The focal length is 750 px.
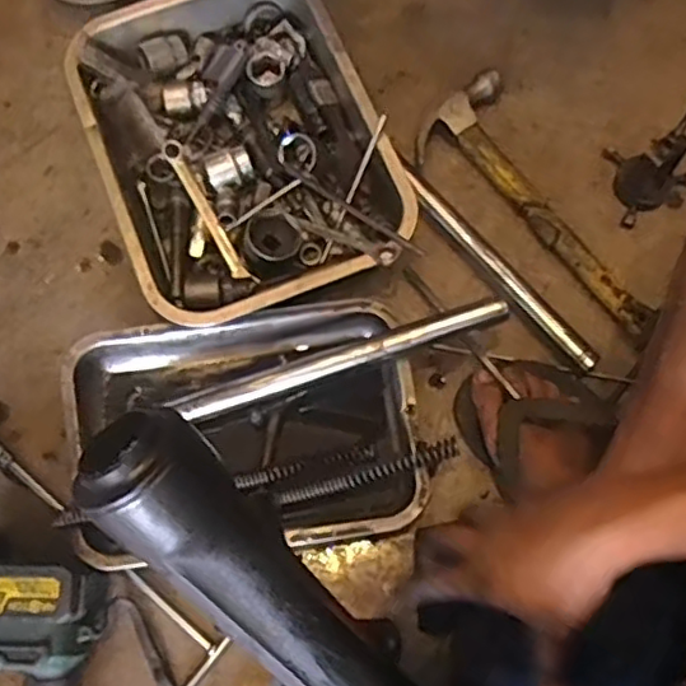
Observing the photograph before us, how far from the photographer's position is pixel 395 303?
0.76m

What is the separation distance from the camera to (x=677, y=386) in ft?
1.68

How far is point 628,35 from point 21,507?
2.669 ft

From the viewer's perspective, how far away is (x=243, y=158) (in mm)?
773

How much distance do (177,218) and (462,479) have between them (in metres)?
0.38

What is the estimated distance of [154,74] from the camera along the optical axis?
832 mm

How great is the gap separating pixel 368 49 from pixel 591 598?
667 millimetres

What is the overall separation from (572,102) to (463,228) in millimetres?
209

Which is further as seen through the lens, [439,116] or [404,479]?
[439,116]

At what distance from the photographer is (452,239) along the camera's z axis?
76.7 centimetres

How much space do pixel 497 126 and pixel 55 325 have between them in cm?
51.1

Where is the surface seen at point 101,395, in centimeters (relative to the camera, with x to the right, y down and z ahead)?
(-23.4, 5.1, 72.0)

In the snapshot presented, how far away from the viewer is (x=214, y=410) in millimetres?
681

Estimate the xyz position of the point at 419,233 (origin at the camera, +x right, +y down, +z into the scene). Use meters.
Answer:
(0.077, -0.109, 0.771)

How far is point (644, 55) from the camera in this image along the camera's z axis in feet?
2.80

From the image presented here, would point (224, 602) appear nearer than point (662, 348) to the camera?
Yes

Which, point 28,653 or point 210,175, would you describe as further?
point 210,175

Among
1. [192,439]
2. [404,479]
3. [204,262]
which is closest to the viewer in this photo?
[192,439]

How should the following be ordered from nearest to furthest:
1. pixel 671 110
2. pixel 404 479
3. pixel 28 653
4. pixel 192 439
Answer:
1. pixel 192 439
2. pixel 28 653
3. pixel 404 479
4. pixel 671 110

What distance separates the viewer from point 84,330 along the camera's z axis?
759 mm

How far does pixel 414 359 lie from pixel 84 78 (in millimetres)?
447

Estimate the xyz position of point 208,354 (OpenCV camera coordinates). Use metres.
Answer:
(-0.133, 0.012, 0.737)

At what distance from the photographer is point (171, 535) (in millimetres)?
236
